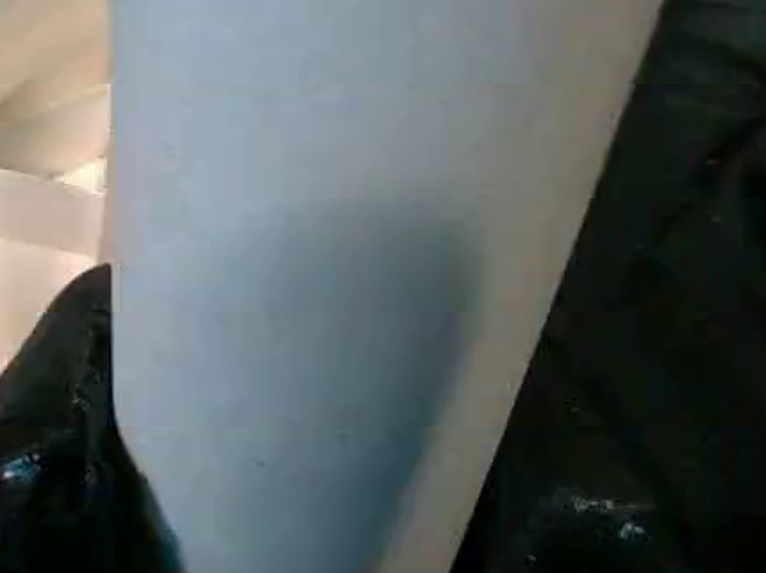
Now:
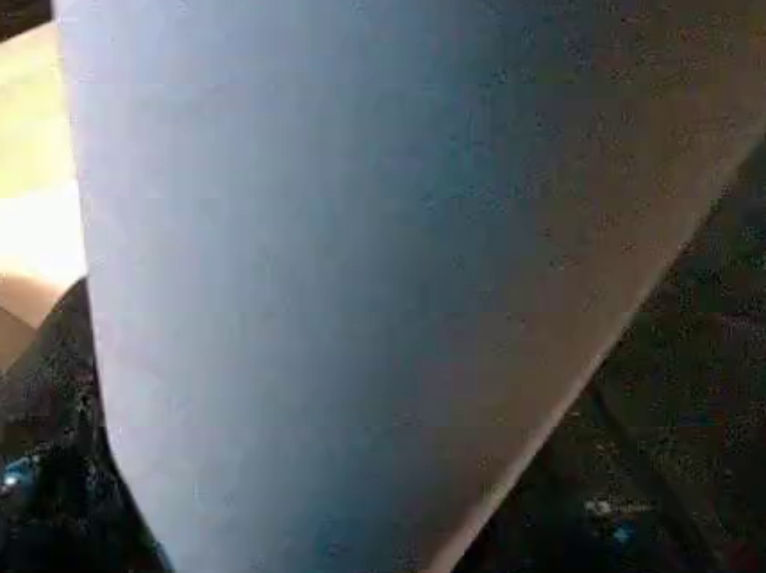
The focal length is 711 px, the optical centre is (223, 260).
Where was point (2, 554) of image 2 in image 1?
on the gripper
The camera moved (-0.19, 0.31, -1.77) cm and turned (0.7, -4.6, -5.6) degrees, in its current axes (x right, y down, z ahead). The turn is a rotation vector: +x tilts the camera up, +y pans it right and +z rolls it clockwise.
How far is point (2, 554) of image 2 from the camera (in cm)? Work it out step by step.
Same point in image 1: it moves with the camera, so can't triangulate
Depth ≈ 6.1 cm
